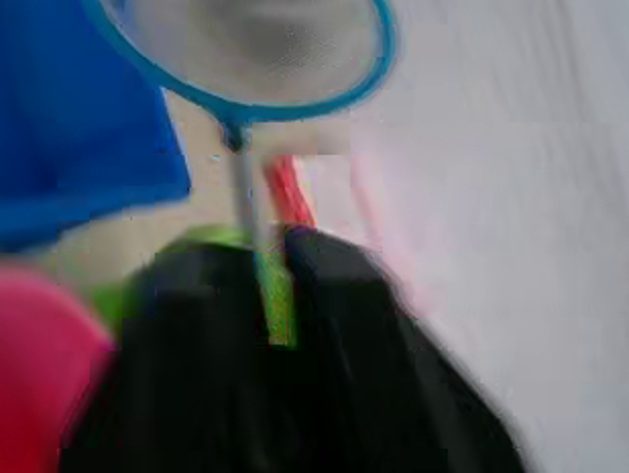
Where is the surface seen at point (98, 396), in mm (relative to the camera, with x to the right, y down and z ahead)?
(-18, 14, 66)

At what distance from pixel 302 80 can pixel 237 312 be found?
0.103 metres

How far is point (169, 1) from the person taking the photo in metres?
0.171

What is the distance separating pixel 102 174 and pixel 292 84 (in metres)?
0.181

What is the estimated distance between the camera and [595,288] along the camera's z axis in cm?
78.8

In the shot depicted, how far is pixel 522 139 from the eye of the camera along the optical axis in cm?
77.4

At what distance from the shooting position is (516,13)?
751mm

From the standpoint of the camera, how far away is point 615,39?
73.1 centimetres

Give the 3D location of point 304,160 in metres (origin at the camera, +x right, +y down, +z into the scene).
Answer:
(-0.009, -0.056, 0.590)

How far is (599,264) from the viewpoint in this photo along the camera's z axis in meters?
0.781

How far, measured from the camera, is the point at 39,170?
34.0 centimetres

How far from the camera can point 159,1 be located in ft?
0.560

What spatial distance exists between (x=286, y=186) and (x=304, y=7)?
376 millimetres

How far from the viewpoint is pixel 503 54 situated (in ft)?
2.499

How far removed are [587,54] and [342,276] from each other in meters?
0.724

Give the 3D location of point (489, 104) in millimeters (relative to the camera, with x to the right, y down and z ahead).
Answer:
(160, -123, 775)

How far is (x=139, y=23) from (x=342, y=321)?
118mm
